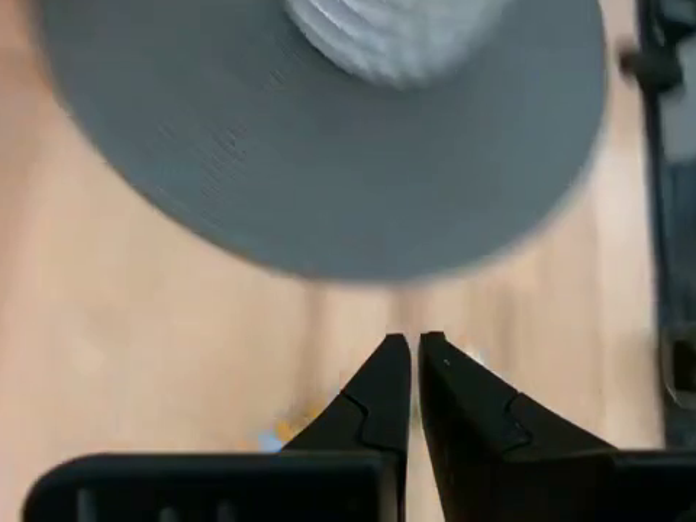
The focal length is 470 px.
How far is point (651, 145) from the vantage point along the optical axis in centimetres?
33.6

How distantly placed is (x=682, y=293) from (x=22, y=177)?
0.405 meters

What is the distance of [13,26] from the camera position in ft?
0.821

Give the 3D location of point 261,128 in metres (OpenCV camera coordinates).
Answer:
(-0.049, -0.075, 0.269)

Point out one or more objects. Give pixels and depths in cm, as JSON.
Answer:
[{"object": "grey mat", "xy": [319, 160], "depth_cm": 27.3}]

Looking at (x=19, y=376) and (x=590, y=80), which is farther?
(x=590, y=80)

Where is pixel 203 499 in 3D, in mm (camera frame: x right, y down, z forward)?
(-11, 19, 36)

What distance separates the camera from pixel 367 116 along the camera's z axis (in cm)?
28.5

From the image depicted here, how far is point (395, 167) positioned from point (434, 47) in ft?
0.227

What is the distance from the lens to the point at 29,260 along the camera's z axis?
230 mm

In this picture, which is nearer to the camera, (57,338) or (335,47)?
(57,338)

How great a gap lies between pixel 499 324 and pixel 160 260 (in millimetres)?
194

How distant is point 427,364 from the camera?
0.094 metres

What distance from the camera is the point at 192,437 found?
0.753 feet

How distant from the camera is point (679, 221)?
326mm

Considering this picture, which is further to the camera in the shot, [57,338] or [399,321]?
[399,321]

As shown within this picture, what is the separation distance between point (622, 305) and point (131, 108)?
320mm

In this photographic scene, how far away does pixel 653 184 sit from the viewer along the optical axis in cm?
32.8
